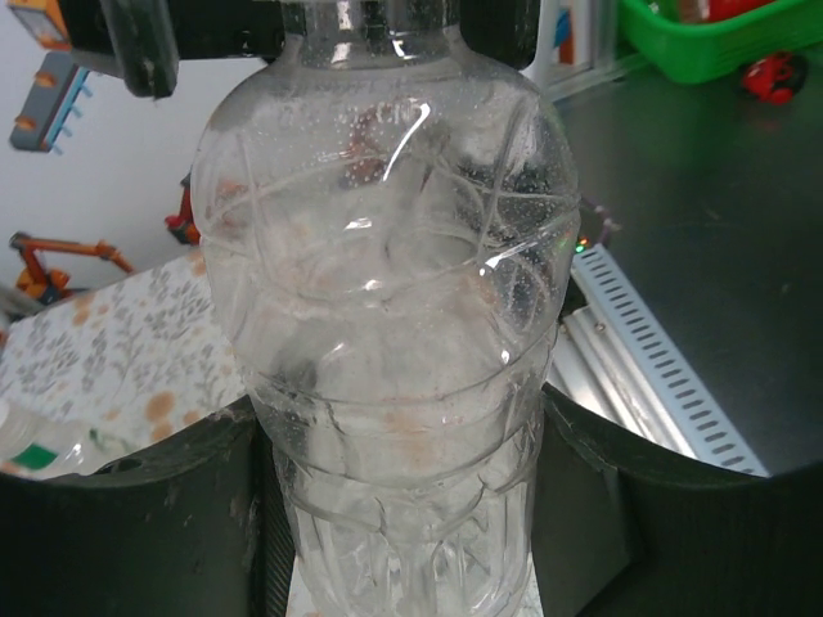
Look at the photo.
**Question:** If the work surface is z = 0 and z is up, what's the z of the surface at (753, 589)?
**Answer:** 15.9 inches

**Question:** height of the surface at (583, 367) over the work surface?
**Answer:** 0.0 inches

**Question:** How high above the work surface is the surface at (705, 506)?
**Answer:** 15.9 inches

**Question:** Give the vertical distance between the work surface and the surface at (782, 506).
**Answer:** 16.3 inches

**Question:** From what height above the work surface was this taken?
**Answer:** 18.3 inches

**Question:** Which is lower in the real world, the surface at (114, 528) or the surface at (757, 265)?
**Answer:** the surface at (757, 265)

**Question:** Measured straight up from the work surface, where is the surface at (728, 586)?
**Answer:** 15.8 inches

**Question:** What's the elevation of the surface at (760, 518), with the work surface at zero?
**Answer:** 16.1 inches

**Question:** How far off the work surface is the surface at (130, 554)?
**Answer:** 16.3 inches

